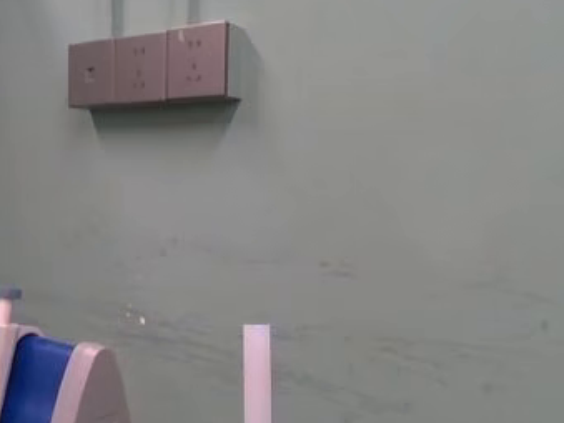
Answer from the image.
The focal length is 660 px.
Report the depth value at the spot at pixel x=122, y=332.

884mm from the camera.

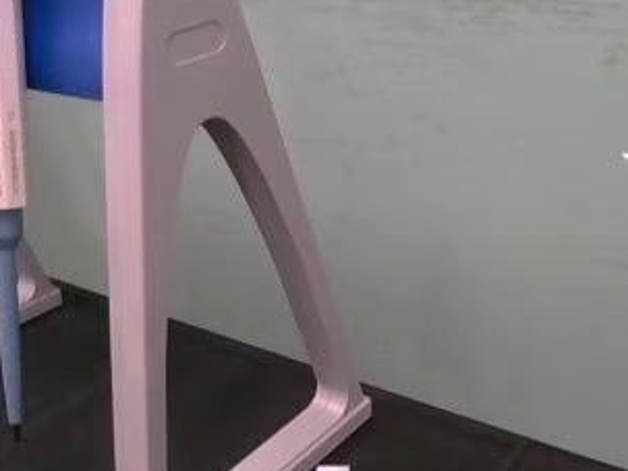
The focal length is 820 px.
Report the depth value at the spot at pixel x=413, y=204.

742mm from the camera.

